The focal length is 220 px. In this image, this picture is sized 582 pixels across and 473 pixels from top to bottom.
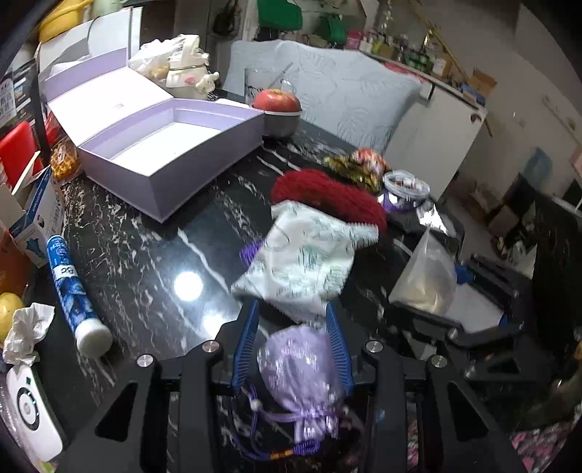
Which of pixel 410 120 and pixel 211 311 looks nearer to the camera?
pixel 211 311

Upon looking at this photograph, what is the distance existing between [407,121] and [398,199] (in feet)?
4.759

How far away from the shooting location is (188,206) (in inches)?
8.98

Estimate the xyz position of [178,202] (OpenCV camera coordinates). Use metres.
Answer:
(-0.122, -0.048, 0.220)

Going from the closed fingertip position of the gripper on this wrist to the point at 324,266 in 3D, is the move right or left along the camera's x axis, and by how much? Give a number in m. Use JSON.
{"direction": "right", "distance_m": 0.025}

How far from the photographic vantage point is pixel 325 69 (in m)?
0.478

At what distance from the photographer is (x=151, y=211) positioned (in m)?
0.200

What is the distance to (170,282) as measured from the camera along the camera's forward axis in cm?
16.9

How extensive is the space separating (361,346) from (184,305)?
0.139 meters

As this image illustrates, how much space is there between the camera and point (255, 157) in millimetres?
309

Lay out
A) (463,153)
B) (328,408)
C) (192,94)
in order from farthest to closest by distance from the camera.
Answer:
1. (463,153)
2. (192,94)
3. (328,408)

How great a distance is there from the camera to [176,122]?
365 mm

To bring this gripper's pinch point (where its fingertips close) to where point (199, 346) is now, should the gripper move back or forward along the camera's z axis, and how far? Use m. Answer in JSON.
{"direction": "back", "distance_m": 0.055}

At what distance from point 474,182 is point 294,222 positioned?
2.684 m

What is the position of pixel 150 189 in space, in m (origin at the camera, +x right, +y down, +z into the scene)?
(-0.131, -0.053, 0.176)

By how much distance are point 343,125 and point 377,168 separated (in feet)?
1.059

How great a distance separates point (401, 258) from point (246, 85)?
43.1 cm

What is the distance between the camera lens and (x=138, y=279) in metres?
0.164

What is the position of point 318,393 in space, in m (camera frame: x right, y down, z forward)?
(0.016, 0.084, 0.106)

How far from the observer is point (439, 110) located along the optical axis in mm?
1022

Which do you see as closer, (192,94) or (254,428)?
(254,428)

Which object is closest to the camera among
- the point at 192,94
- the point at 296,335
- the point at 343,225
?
the point at 296,335

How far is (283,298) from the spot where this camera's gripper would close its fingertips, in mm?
12

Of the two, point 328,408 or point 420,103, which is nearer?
point 328,408

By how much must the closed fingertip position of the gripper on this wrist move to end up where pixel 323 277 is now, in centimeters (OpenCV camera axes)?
(2.3, -1.3, 2.3)

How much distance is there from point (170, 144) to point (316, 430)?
40.3cm

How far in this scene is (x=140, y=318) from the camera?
0.143 meters
